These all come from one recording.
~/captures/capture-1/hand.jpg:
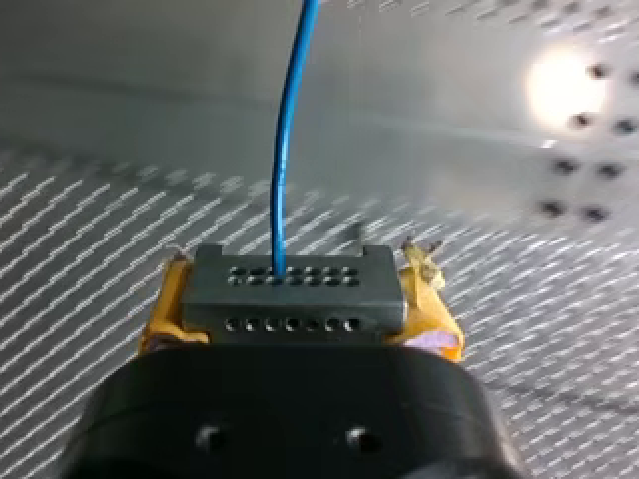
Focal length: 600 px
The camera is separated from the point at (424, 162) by 41.6 cm.
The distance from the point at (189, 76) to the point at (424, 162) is 17.0 cm.
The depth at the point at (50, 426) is 49.1 cm.
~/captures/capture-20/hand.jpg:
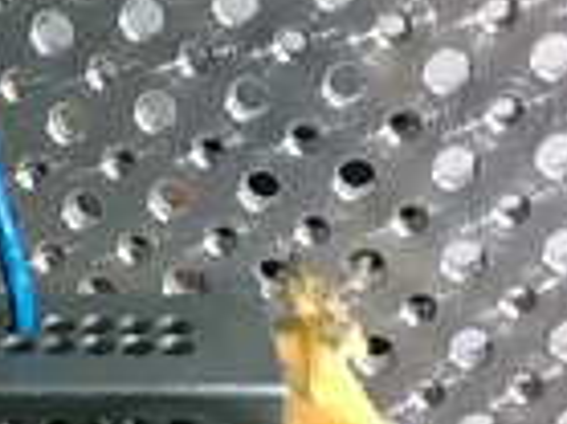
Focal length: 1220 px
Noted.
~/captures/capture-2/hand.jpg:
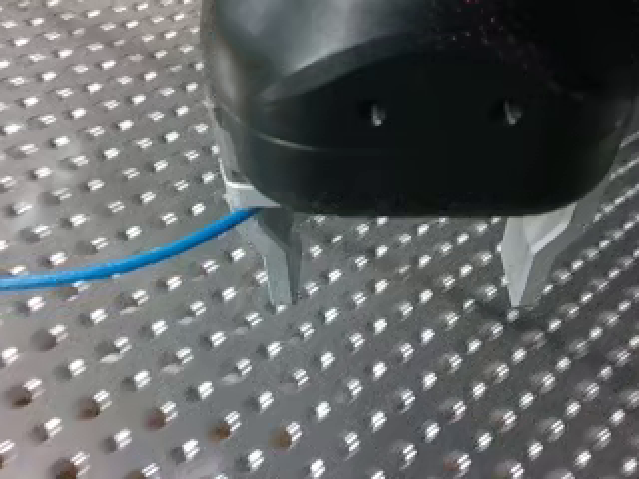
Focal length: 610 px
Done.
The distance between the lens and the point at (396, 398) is 21.5 cm.
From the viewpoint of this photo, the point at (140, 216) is 24.3 cm away.
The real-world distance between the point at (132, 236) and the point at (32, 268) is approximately 3.6 cm.
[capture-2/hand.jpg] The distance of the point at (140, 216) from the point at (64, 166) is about 3.9 cm.
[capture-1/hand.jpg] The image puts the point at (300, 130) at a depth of 40.9 cm.
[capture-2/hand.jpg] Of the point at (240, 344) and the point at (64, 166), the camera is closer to the point at (240, 344).
